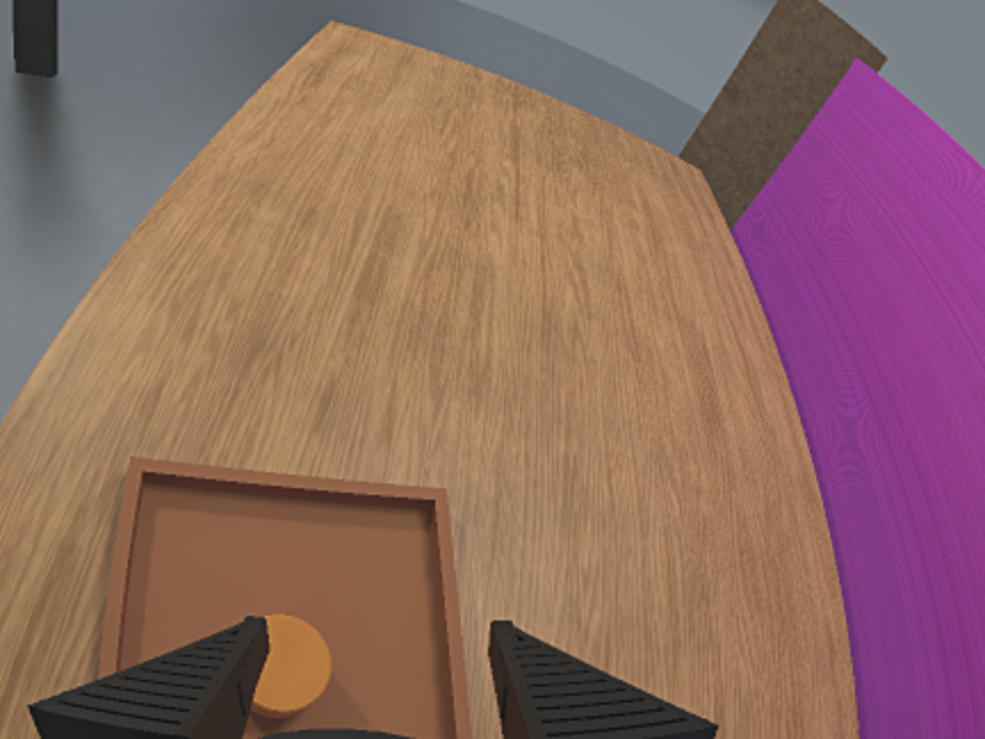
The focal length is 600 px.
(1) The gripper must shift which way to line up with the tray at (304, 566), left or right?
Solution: left
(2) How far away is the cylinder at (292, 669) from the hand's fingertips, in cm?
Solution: 10.2 cm
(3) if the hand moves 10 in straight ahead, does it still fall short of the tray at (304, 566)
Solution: no
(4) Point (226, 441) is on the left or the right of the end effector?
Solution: left
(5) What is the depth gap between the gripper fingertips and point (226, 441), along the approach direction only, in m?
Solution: 0.169 m
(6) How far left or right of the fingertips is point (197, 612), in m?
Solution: 0.092 m left
